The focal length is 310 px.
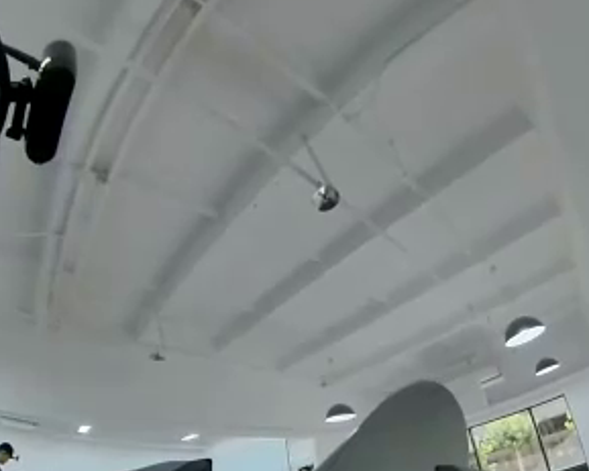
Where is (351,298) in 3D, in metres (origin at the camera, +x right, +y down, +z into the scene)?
(0.931, 1.009, 4.894)

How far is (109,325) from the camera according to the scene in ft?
15.097

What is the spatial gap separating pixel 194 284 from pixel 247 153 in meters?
2.105

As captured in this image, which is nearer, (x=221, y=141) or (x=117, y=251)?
(x=221, y=141)

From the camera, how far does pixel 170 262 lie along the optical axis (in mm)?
3959

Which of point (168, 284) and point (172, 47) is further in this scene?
point (168, 284)

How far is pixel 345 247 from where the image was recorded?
4074 millimetres

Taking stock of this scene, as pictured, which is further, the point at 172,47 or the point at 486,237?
the point at 486,237

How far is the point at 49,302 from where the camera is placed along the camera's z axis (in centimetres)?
381.8

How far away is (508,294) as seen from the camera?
4754mm

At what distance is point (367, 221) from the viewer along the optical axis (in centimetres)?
373.2

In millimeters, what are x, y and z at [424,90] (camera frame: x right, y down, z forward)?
(1212, -1441, 2844)

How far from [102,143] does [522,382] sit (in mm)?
8736

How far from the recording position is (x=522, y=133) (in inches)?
119.33

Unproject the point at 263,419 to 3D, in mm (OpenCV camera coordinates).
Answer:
(-651, 3542, 5278)

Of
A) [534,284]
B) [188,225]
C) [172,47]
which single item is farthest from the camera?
[534,284]

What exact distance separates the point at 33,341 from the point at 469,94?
6.857 metres

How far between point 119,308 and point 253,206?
2.771m

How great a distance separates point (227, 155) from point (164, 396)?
4.166 m

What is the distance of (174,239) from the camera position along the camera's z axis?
372.3 cm

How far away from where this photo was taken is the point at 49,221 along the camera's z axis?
3.016 metres

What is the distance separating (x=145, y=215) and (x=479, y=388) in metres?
7.461

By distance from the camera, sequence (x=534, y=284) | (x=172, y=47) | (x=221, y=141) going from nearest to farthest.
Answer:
(x=172, y=47)
(x=221, y=141)
(x=534, y=284)
